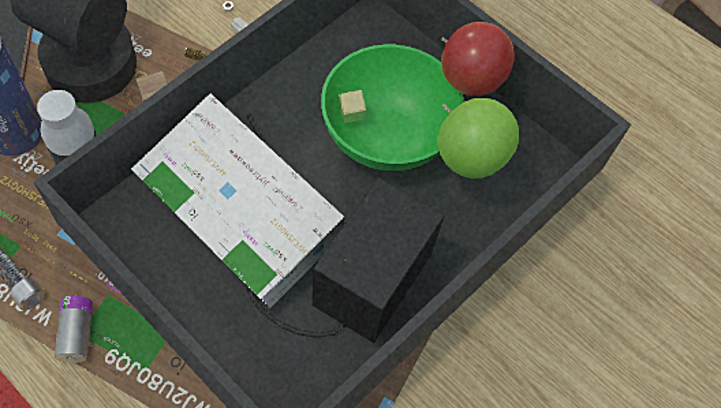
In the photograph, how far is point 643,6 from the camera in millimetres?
902

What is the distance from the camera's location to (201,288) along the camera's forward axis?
0.72m

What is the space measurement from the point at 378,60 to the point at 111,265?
1.032 feet

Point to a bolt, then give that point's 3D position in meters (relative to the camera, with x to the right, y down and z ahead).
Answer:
(4, 266), at (-0.300, 0.053, 0.697)

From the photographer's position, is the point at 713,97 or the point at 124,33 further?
the point at 713,97

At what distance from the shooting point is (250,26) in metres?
0.76

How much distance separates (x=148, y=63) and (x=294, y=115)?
0.16 meters

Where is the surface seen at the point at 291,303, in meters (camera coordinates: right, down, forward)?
(-0.059, 0.085, 0.716)

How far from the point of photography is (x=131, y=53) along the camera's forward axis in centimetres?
79.6

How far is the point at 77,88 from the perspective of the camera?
77.4cm

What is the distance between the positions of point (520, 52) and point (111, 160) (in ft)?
1.22

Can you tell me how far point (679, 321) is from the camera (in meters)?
0.74

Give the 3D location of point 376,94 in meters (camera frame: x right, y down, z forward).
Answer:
(0.014, -0.103, 0.811)

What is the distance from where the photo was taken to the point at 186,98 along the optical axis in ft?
2.46

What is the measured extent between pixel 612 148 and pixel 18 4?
526mm

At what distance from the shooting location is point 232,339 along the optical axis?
2.289 ft

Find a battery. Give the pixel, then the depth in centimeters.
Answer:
(73, 329), 66.8 centimeters
